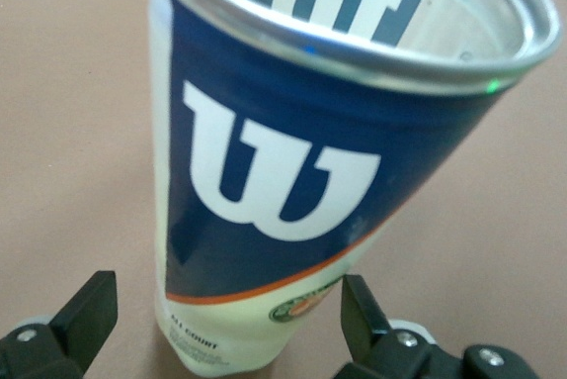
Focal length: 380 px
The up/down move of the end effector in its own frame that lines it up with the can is 9 cm up.
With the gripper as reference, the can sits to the right.
